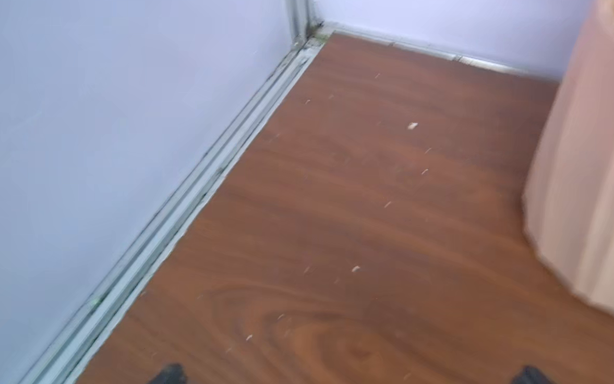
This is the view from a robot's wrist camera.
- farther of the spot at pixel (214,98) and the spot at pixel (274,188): spot at pixel (214,98)
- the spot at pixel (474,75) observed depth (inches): 17.4
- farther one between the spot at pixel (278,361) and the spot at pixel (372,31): spot at pixel (372,31)
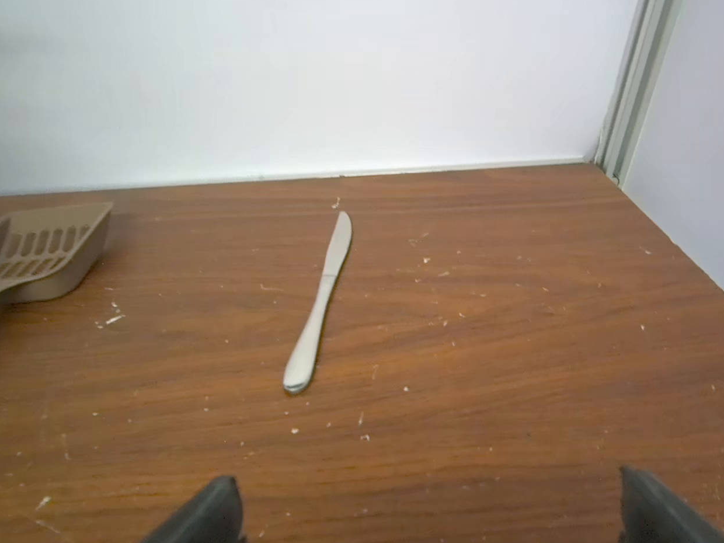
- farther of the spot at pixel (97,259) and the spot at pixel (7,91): spot at pixel (7,91)
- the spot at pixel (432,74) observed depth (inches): 18.5
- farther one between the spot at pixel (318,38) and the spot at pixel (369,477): spot at pixel (318,38)
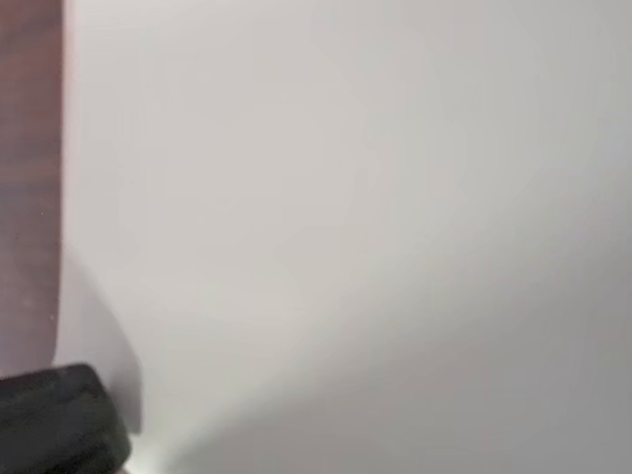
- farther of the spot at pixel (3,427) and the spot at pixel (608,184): spot at pixel (3,427)
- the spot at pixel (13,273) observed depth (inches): 4.2
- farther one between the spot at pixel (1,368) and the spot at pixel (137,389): spot at pixel (1,368)
